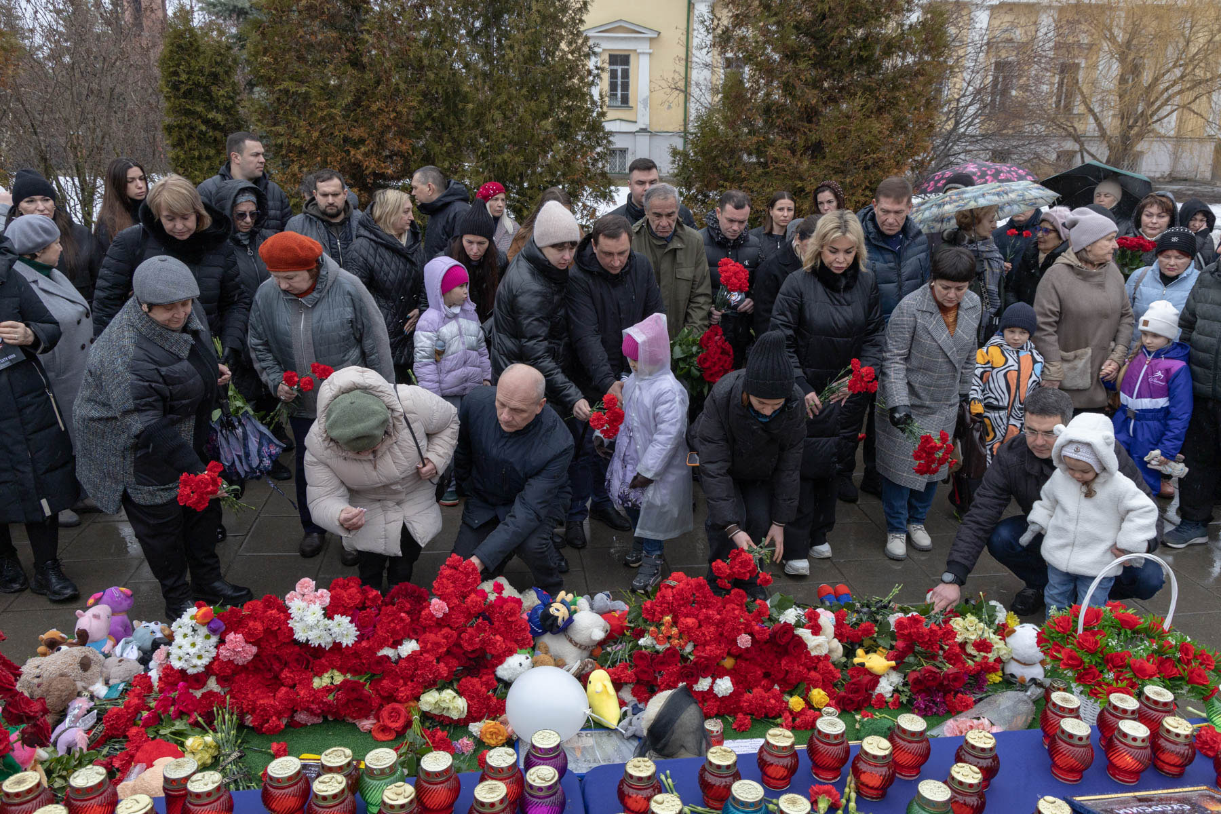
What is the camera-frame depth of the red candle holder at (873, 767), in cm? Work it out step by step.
Opposite edges: (873, 735), (873, 800)
Real size across the line of sight ~ 17.3 cm
Size in pixels = 800 - 735 = 65 px
Focal length ~ 830 px
Distance = focal length * real size / size in pixels = 830 * 17.3 / 65 = 220.9 cm
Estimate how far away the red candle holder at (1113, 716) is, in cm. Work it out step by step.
Opposite edges: (1099, 739), (1139, 704)
Real size across the line of sight ~ 16.0 cm
Size in pixels = sqrt((1139 - 1099)**2 + (739 - 704)**2) = 53 px
Distance = focal length * real size / size in pixels = 830 * 16.0 / 53 = 250.6 cm
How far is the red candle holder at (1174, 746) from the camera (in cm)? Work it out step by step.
Opposite edges: (1174, 716), (1174, 777)
Real size across the line of sight ~ 17.2 cm
Size in pixels = 777 - 716 = 61 px
Distance = focal length * real size / size in pixels = 830 * 17.2 / 61 = 234.0 cm
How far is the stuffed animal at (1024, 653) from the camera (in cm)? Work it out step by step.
Opposite edges: (1024, 623), (1024, 683)
Real size across the line of sight ~ 26.0 cm
Size in pixels = 683 - 623 = 60 px
Distance = focal length * real size / size in pixels = 830 * 26.0 / 60 = 359.7 cm
